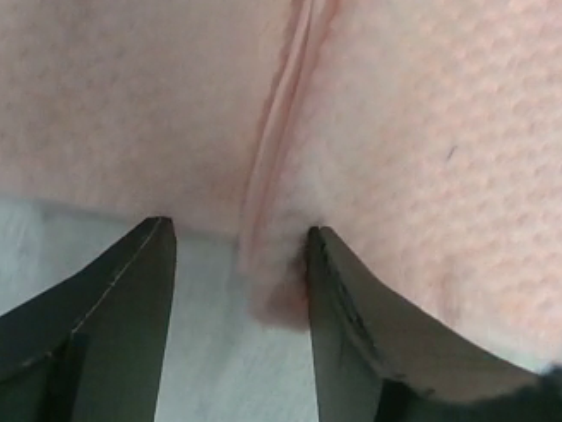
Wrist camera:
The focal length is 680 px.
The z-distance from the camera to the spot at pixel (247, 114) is 0.148 meters.
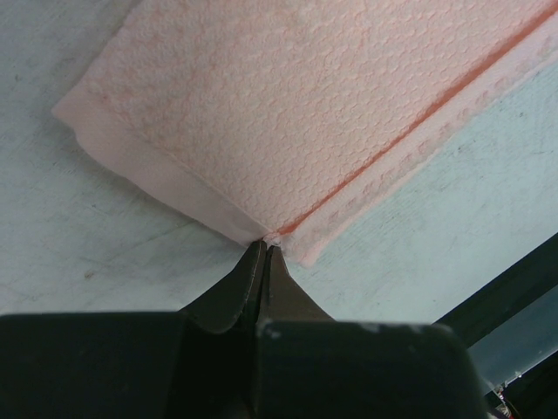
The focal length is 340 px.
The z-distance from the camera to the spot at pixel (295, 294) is 0.090 meters.
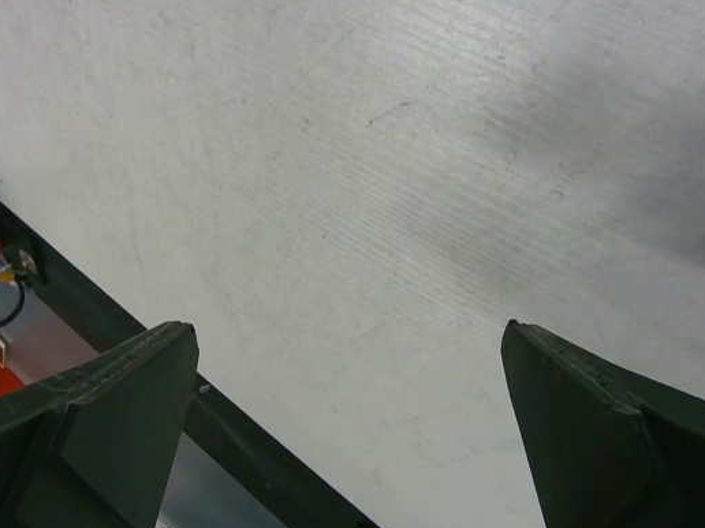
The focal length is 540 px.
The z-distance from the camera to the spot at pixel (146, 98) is 0.291 meters.
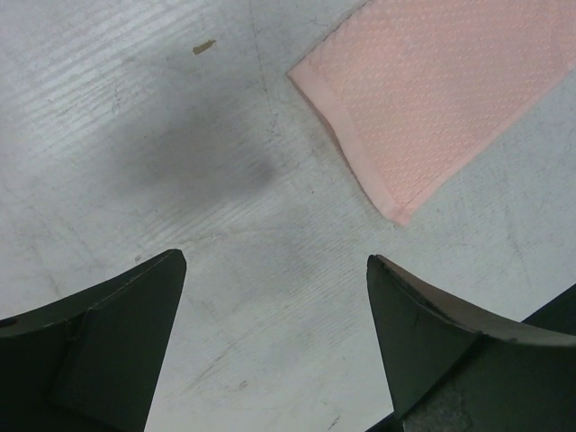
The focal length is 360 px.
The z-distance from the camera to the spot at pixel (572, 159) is 0.284 meters.
